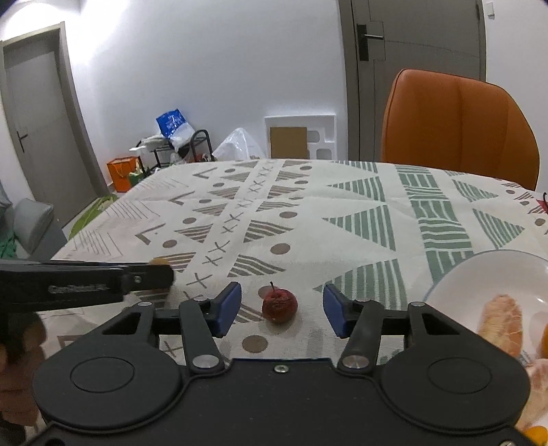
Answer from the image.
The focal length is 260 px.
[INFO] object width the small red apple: 2.5 cm
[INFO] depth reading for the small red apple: 17.5 cm
